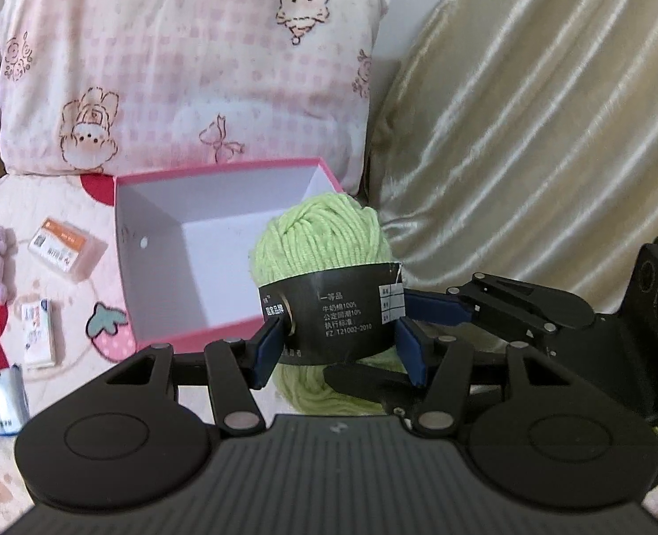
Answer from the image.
**Question:** From the viewpoint of this shot, is the spot at pixel (607, 181) under 80 cm away? Answer yes or no.
**Answer:** yes

**Question:** For the spot at pixel (489, 180) and the spot at pixel (121, 53), which is farther from the camera? Reply in plain English.
**Answer:** the spot at pixel (489, 180)

**Question:** What's the distance to the spot at pixel (64, 201) from the camera position? Reply in plain English.
**Answer:** Maybe 36.6 cm.

**Question:** please estimate depth for the spot at pixel (342, 99)
Reply in plain English.
**Answer:** Around 47.5 cm.

**Question:** What is the Euclidean distance between the spot at pixel (457, 21) and the spot at pixel (115, 159)? Reply in plain English.
**Answer:** That's roughly 75.5 cm.

